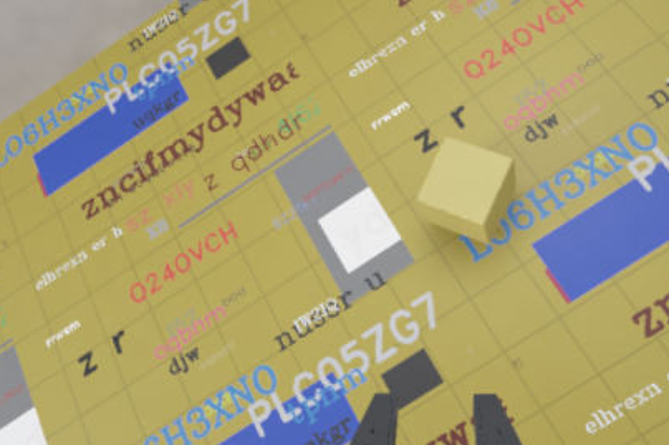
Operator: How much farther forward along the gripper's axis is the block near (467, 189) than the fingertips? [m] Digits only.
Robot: 0.187
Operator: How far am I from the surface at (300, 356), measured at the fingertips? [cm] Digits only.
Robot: 23.0
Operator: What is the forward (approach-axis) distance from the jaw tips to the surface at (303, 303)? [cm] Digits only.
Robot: 19.4
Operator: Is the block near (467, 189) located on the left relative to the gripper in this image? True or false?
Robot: False
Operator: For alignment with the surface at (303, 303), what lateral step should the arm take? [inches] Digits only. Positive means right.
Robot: -3.3
